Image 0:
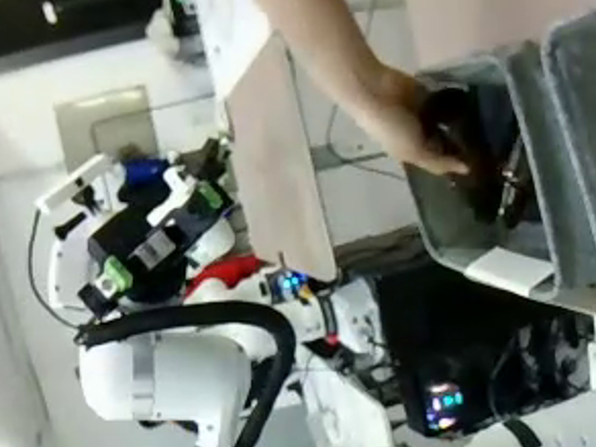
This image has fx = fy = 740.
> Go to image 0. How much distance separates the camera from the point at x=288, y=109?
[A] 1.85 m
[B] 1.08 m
[A]
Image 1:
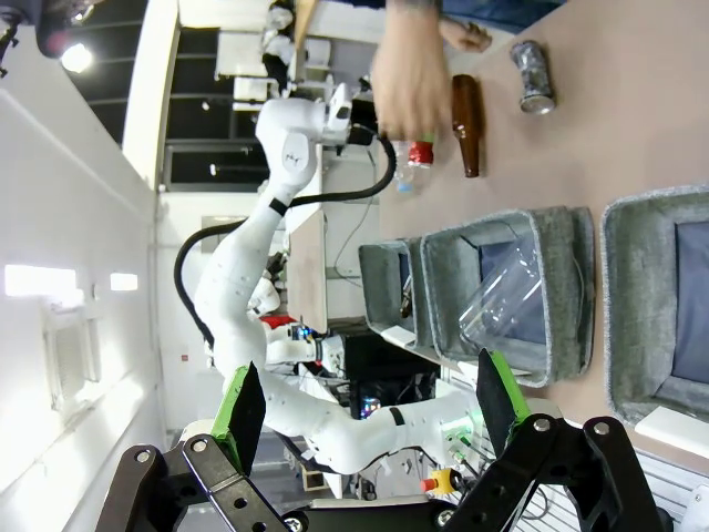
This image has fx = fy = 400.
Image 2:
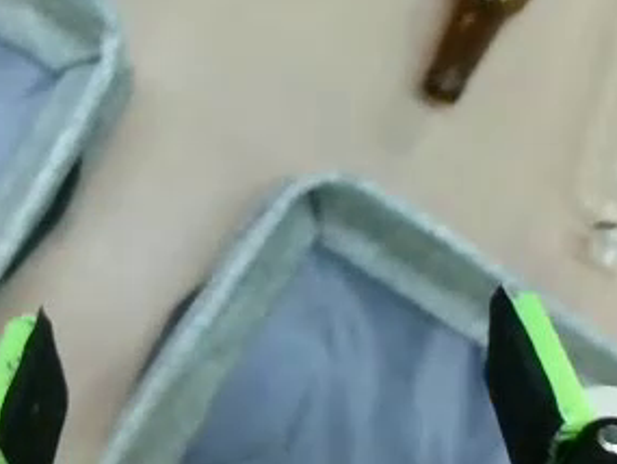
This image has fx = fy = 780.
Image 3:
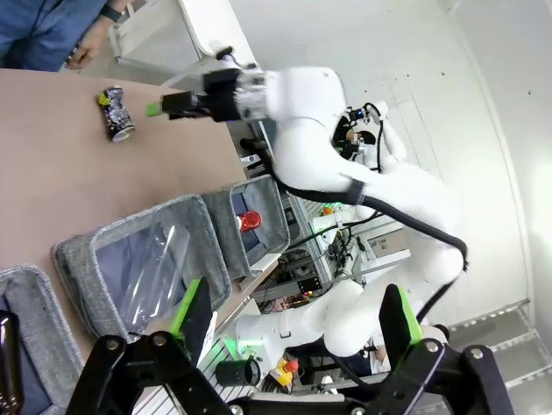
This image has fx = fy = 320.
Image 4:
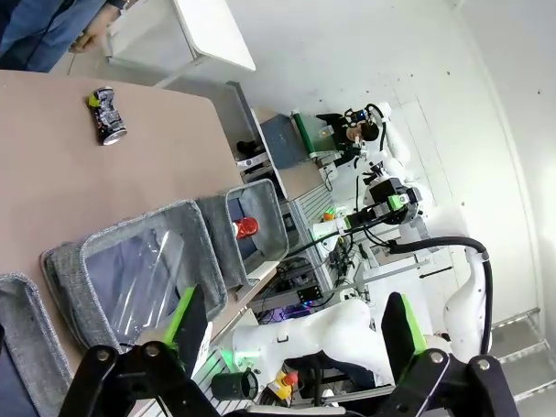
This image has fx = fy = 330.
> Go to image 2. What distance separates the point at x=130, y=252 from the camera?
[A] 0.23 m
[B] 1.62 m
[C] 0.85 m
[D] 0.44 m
[D]
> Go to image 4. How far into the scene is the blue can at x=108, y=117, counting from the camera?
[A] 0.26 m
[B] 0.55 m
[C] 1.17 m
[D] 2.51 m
[B]
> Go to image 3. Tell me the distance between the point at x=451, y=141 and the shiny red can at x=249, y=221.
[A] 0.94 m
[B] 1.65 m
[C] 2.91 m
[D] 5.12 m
[C]
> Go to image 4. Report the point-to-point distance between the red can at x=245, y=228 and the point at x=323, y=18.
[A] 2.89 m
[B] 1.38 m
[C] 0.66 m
[A]
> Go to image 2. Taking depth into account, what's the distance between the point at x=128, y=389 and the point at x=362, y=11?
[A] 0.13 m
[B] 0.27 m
[B]
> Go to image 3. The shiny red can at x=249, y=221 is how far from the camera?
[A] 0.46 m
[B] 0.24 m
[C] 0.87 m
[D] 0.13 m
[C]
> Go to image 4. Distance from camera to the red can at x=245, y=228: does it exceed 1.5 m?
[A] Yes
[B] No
[B]
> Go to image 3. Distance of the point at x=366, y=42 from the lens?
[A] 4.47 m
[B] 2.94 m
[B]
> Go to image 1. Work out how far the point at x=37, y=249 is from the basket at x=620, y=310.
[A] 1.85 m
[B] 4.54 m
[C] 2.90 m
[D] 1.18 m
[C]
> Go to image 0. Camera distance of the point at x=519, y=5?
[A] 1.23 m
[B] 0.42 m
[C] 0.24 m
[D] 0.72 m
[D]
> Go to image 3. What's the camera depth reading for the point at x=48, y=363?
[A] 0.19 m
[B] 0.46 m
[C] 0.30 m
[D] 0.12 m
[C]
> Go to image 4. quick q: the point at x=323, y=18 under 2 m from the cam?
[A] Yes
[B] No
[B]
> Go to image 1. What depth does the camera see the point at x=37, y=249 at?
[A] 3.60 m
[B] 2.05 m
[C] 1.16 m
[B]
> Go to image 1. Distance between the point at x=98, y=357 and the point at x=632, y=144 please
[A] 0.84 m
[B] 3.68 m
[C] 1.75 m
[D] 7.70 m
[B]
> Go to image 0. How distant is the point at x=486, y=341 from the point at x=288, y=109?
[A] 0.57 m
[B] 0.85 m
[B]
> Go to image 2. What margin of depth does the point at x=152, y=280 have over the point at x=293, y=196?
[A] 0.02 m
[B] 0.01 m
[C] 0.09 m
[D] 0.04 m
[C]
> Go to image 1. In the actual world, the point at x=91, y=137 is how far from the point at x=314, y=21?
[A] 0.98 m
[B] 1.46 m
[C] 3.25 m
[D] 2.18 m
[D]
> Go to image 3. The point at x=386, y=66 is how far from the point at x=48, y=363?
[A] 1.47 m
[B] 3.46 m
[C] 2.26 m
[B]
